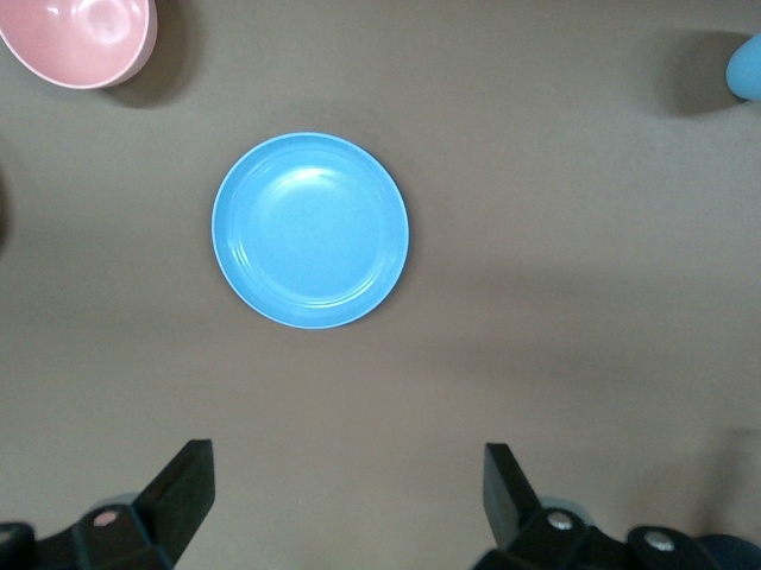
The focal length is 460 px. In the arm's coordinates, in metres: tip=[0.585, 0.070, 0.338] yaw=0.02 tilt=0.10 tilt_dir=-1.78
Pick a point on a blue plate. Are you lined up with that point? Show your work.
Blue plate: at (312, 229)
Spot straight below the gripper: (377, 277)
Error right in the image ≈ -0.068 m
Error up in the image ≈ 0.050 m
Image right, in the arm's axes = (cos(yaw), sin(yaw)) = (cos(0.02), sin(0.02)) = (1.000, 0.020)
Image up, in the arm's axes = (-sin(yaw), cos(yaw)) = (-0.020, 1.000)
Move = error right * image right + error up * image up = -0.068 * (1.000, 0.020) + 0.050 * (-0.020, 1.000) = (-0.069, 0.049) m
Target = tip + move = (0.585, 0.070) + (-0.069, 0.049) = (0.516, 0.119) m
Length of the move = sqrt((-0.069)^2 + 0.049^2) = 0.085 m
Lined up (within 0.02 m)? 0.085 >= 0.02, so no
